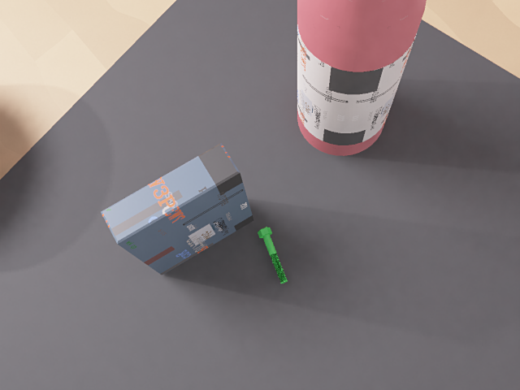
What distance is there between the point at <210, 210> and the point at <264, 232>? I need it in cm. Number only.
5

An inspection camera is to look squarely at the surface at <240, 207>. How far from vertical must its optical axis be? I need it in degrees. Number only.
90

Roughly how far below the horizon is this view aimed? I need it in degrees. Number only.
72

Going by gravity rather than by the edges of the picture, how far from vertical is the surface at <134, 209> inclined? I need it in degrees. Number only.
90

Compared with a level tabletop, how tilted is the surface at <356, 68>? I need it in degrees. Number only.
89

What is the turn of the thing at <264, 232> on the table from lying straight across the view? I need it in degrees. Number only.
69

